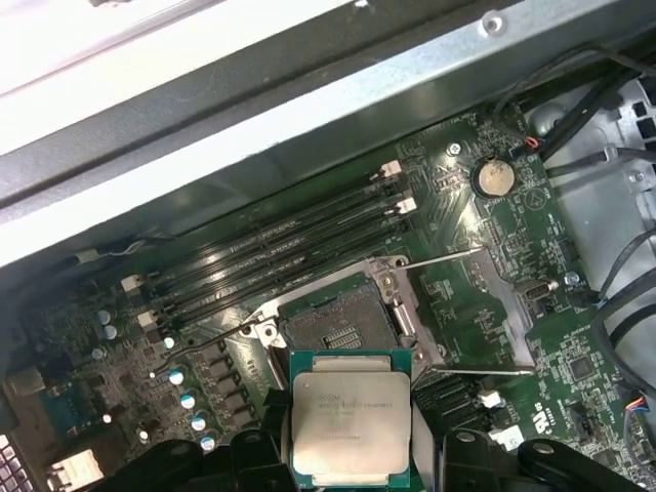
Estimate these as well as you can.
### How much distance lies between the spot at (108, 59) and the open socket at (343, 327), point to point, in meters? Roughly is fine. Number only.
0.22

### Camera distance of the cpu at (351, 414), in meters? Roughly is fine. Number only.
0.14

### Please tell me the depth of the spot at (345, 173) as seen from the camera. Report lengths in meters. Roughly is fine. Number only.
0.23

### what is distance of the open socket at (343, 327) to the camera
Report lengths in meters. Roughly is fine. Number only.
0.23

### Distance between the cpu at (351, 414) and the spot at (475, 195) please
Report lengths in meters. Roughly is fine. Number only.
0.15

